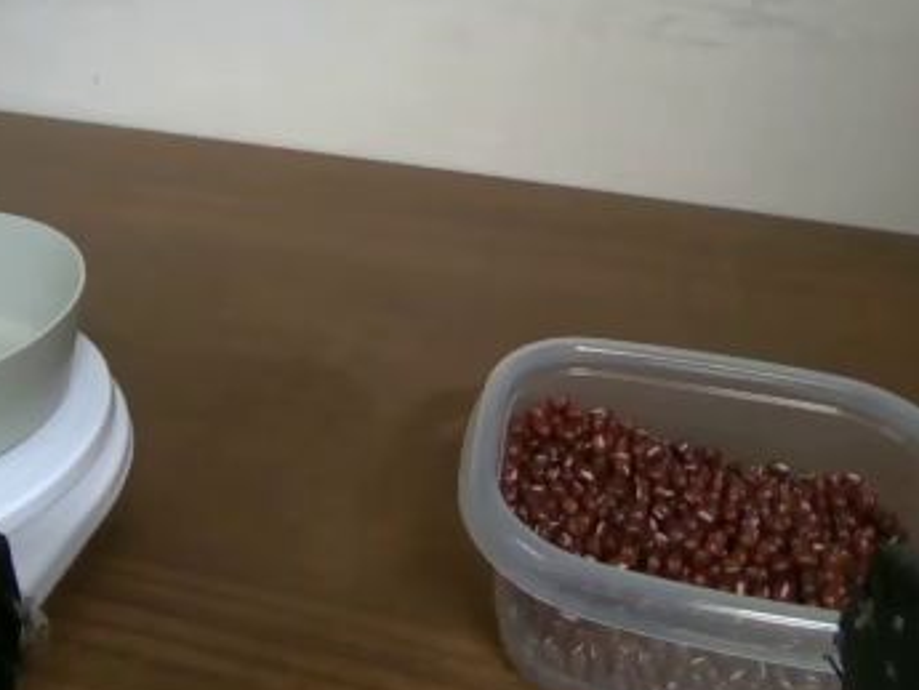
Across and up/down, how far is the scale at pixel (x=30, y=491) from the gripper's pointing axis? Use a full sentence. To line the gripper up with the scale at pixel (x=30, y=491) in its own frame, it should move 136 mm left and 112 mm down.
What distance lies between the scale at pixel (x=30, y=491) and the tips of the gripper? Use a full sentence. The straight-line distance between the gripper tips and the scale at pixel (x=30, y=491) is 232 mm.
